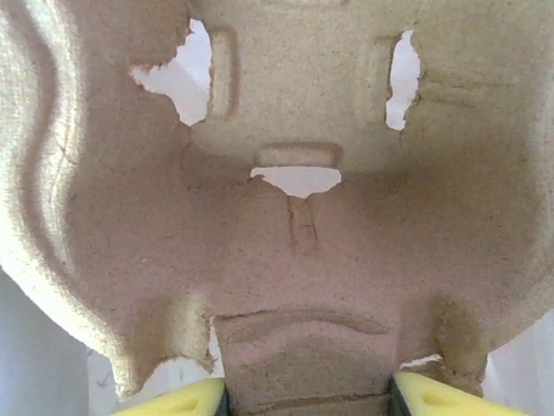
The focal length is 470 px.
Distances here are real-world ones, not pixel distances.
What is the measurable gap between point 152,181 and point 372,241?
4.8 centimetres

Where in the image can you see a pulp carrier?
(310,164)

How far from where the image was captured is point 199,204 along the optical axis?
10.7 centimetres

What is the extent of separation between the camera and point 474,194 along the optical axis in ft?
0.31

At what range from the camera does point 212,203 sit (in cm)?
10.8

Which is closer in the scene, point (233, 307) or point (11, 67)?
point (11, 67)

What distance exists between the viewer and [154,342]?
9.3 centimetres

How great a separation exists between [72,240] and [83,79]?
0.03 meters

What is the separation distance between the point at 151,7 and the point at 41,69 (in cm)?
2.5

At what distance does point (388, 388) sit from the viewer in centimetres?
8.7

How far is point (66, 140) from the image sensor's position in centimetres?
7.3

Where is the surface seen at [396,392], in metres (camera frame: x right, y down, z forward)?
(0.021, 0.032, 0.081)

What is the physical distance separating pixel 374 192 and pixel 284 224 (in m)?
0.03

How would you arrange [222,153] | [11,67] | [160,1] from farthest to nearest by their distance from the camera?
[222,153], [160,1], [11,67]

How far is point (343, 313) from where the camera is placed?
0.284 ft

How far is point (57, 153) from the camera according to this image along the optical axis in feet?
0.24

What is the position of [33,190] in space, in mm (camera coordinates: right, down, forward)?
(-37, -3, 74)

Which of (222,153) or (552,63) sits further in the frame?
(222,153)
